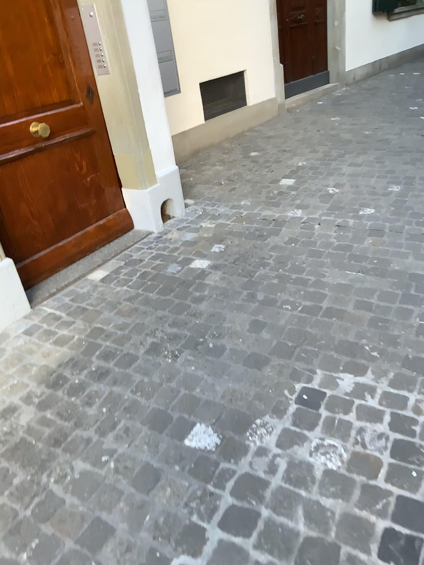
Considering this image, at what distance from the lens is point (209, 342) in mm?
2078

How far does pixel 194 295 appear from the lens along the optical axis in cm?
242

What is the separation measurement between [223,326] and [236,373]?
33cm

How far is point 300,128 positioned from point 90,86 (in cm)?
278

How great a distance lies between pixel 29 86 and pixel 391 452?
2.40 metres

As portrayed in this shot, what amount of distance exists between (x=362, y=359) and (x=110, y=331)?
1147mm

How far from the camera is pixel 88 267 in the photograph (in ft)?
9.35

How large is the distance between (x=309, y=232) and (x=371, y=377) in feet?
4.32

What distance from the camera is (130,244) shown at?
10.0ft

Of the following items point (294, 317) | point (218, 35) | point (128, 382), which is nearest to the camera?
point (128, 382)

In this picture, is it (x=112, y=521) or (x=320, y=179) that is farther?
(x=320, y=179)

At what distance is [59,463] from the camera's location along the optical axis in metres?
1.59

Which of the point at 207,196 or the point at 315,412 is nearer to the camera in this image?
the point at 315,412

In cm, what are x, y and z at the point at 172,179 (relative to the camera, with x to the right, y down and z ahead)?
(-26, -67, 321)

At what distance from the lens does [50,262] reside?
2754mm

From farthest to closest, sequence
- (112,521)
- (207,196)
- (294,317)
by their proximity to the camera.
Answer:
(207,196) > (294,317) > (112,521)

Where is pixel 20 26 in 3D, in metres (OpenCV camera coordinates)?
(-0.97, -1.27, 2.39)

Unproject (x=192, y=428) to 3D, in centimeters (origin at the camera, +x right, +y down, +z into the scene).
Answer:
(-7, 53, 165)

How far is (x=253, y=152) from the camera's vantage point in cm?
443

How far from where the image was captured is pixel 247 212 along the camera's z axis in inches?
129

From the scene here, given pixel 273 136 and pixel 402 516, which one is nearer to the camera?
pixel 402 516

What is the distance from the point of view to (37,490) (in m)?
1.51

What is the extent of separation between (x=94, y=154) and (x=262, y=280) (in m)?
1.34
